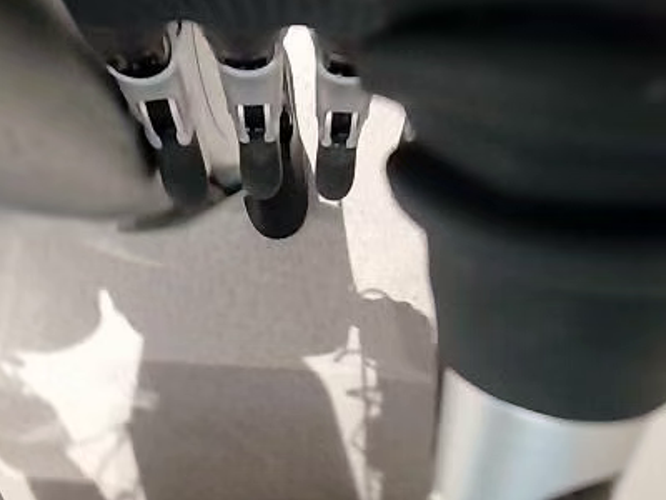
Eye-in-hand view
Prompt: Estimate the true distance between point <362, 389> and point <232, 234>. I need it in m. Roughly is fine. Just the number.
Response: 0.24

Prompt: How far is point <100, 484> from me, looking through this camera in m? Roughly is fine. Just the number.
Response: 0.59

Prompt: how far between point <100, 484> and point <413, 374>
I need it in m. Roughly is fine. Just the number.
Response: 0.41

